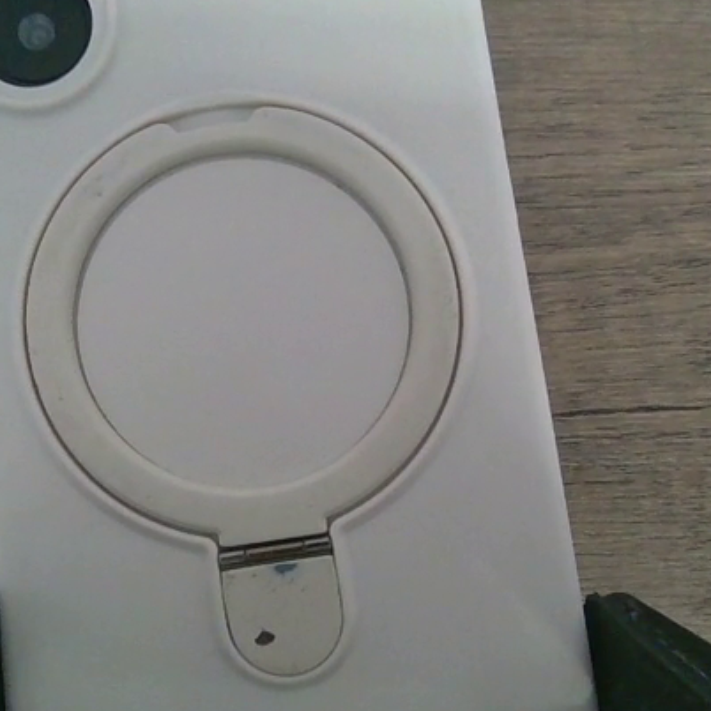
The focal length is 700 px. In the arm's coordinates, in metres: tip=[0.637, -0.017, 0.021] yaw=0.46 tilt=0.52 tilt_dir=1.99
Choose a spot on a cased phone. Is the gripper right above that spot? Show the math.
Cased phone: pixel (283, 575)
Where the gripper would land: (298, 638)
Gap right in the image ≈ -0.003 m
Gap up in the image ≈ 0.010 m
Image right, in the arm's axes = (cos(yaw), sin(yaw)) = (cos(0.46), sin(0.46)) = (0.896, 0.444)
Image up, in the arm's axes = (-sin(yaw), cos(yaw)) = (-0.444, 0.896)
Move = gap right × image right + gap up × image up = -0.003 × (0.896, 0.444) + 0.010 × (-0.444, 0.896) = (-0.007, 0.008) m
Goal = tip + move = (0.637, -0.017) + (-0.007, 0.008) = (0.630, -0.009) m
Length of the move = √((-0.007)² + 0.008²) = 0.011 m
Lined up (within 0.02 m)? 0.011 < 0.02, so yes
